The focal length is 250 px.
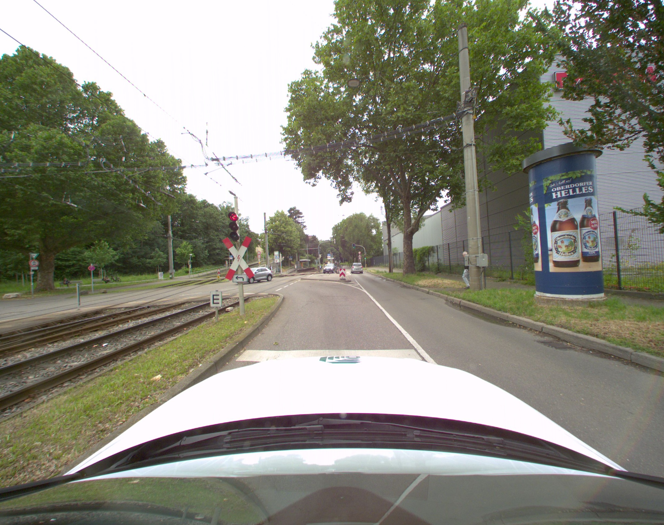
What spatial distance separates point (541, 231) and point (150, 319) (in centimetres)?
1263

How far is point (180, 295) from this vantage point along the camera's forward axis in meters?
16.5

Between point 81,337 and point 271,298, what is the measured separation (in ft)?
19.1

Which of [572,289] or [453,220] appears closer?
[572,289]

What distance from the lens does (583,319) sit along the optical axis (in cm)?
516

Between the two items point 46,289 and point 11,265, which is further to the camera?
point 11,265

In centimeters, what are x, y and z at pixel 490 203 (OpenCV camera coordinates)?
(1229, -448, 1912)

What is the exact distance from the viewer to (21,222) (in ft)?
66.8

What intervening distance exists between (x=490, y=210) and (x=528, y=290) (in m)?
12.9

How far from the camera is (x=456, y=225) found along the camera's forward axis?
988 inches

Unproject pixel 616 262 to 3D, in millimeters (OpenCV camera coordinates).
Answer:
(9296, 7, 7983)

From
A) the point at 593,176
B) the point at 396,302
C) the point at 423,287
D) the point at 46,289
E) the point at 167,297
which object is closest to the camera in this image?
the point at 593,176

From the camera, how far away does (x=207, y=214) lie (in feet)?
225

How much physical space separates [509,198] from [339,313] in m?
16.3

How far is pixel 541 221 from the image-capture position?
22.2ft

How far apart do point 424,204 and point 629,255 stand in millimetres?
11407

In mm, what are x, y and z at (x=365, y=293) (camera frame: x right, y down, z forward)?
(1768, 1570, 12931)

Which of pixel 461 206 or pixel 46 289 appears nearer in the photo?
pixel 461 206

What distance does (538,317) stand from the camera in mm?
5746

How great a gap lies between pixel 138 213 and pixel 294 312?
26.5 m

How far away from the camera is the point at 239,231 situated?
79148 millimetres

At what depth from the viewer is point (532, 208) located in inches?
276

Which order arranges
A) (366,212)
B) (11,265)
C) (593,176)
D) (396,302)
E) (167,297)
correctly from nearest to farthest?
(593,176) < (396,302) < (167,297) < (11,265) < (366,212)
